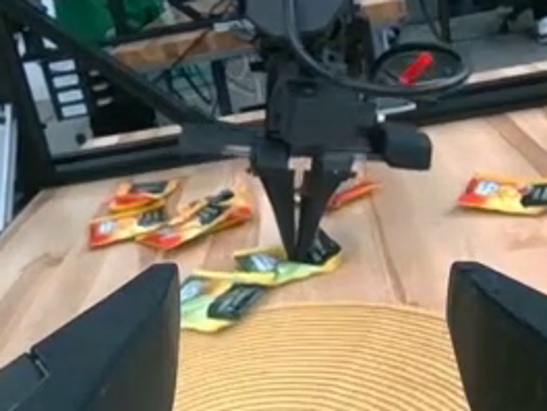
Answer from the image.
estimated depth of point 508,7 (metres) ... 4.77
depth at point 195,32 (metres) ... 1.73
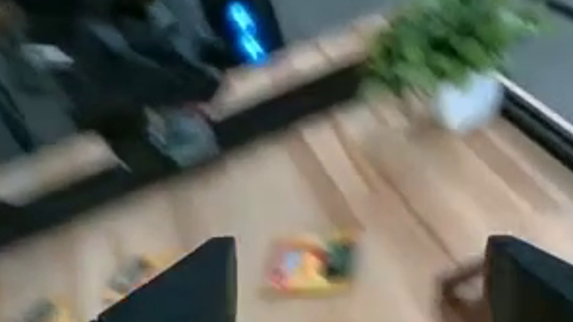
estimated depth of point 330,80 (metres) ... 0.77
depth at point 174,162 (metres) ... 0.72
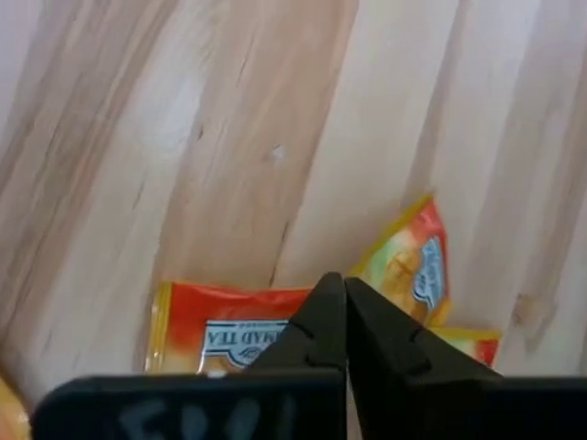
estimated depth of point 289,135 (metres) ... 0.14
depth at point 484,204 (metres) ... 0.19
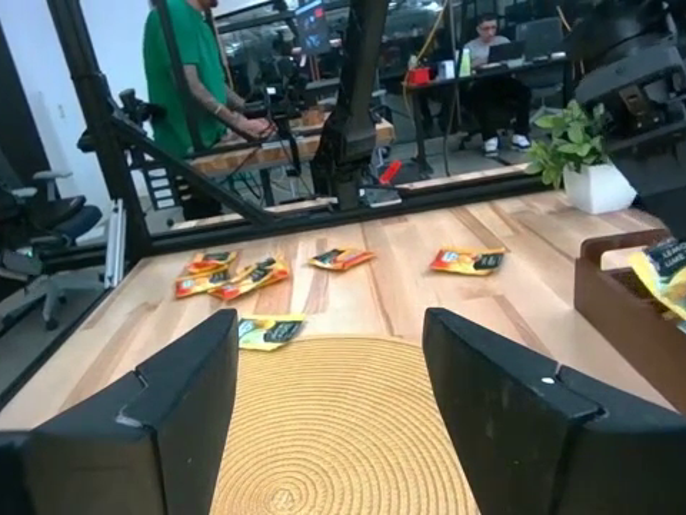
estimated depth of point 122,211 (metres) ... 0.71
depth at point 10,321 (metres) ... 2.44
